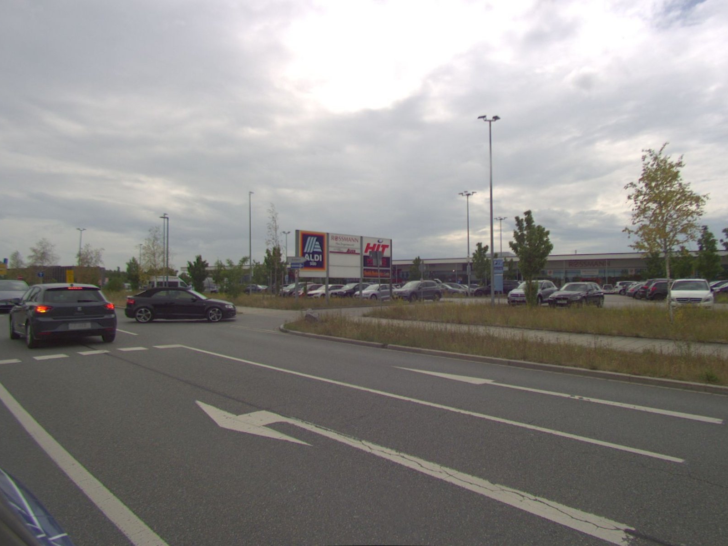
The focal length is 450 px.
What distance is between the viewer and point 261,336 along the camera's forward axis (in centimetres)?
1411

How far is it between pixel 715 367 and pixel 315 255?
74.5 feet

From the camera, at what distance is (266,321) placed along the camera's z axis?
780 inches

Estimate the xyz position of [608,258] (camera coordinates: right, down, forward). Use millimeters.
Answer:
(39098, -2287, 71170)

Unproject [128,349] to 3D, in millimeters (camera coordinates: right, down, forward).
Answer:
(-5203, 1640, 10232)

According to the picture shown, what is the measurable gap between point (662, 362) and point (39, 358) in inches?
485

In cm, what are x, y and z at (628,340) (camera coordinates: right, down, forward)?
(717, 177, 1206)

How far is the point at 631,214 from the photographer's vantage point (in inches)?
574

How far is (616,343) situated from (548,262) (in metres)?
11.8

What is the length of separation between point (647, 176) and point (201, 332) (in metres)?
14.8

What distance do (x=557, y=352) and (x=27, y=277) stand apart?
79.2 metres

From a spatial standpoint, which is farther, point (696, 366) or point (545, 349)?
point (545, 349)

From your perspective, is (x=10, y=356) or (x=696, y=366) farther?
(x=10, y=356)

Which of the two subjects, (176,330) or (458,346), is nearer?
(458,346)

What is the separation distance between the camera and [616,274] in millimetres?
74547

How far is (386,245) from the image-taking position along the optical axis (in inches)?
1269

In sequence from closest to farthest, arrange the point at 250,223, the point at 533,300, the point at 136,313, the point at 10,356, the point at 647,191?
the point at 10,356, the point at 647,191, the point at 136,313, the point at 533,300, the point at 250,223

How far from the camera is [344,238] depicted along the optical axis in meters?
29.7

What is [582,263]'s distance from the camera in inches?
3025

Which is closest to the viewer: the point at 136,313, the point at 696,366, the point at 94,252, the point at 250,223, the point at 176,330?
the point at 696,366

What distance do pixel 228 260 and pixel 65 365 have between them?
2533 centimetres

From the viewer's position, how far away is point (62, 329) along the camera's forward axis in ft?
33.2

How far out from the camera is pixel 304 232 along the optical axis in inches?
1093
